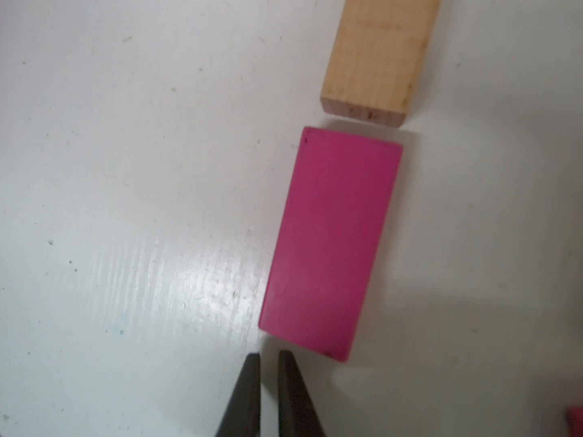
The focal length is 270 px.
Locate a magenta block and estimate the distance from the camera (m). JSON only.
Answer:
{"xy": [330, 242], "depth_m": 0.083}

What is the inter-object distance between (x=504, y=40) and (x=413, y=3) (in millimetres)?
33

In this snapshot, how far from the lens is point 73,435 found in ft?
0.380

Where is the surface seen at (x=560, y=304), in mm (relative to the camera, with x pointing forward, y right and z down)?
(89, 79, 24)

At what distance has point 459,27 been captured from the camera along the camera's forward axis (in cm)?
9.2

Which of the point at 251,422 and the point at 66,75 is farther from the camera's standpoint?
the point at 66,75

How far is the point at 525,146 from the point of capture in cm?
9.0

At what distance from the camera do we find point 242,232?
0.338 ft

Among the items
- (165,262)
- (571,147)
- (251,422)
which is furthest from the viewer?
(165,262)

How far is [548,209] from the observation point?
8.9cm

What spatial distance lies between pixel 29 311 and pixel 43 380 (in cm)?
3.1

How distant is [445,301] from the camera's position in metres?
0.095

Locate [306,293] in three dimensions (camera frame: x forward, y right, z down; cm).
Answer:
(8.5, 0.4, 2.1)

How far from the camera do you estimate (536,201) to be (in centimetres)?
9.0

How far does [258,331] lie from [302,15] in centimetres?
10.9

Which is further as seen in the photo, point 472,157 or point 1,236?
point 1,236

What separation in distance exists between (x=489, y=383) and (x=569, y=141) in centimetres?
7.3

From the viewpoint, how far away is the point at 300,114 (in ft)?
0.319
